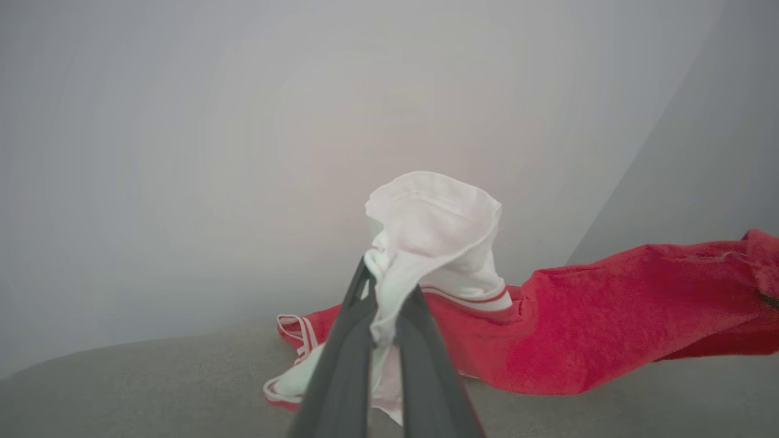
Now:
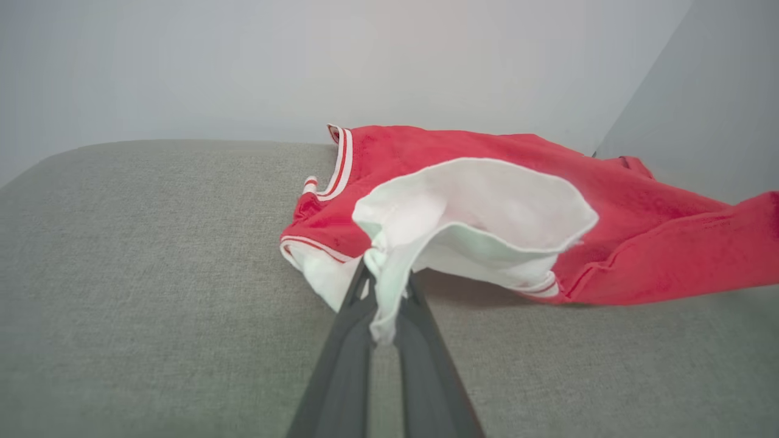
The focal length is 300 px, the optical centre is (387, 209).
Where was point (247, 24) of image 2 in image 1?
[204, 191]
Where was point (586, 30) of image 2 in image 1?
[559, 167]
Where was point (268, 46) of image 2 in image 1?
[228, 208]
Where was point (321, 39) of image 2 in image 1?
[285, 198]
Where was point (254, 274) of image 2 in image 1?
out of view
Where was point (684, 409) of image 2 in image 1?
out of view
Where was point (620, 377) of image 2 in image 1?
out of view
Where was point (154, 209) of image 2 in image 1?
out of view
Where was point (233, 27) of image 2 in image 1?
[188, 194]
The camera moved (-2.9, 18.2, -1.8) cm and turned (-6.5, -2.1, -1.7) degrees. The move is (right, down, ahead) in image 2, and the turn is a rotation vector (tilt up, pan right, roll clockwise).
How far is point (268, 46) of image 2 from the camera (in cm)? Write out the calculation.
In image 1: (228, 208)
Lens distortion: small
Corrected for the turn = (228, 208) rotated by (6.5, 2.1, 1.7) degrees = (241, 170)
Shift in y = 170 - 46 = 124 px
Pixels from centre = 170 - 209 = -39 px
Depth = (focal length * move down - pixels from centre * move ahead) / shift = (300 * 18.2 - (-39) * (-1.8)) / 124 = (5460 - 70.2) / 124 = 5389.8 / 124 = 43.5 cm
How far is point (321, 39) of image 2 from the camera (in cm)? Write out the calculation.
In image 1: (285, 198)
Lens distortion: small
Corrected for the turn = (285, 198) rotated by (6.5, 2.1, 1.7) degrees = (297, 161)
Shift in y = 161 - 39 = 122 px
Pixels from centre = 161 - 209 = -48 px
Depth = (focal length * move down - pixels from centre * move ahead) / shift = (300 * 18.2 - (-48) * (-1.8)) / 122 = (5460 - 86.4) / 122 = 5373.6 / 122 = 44.0 cm
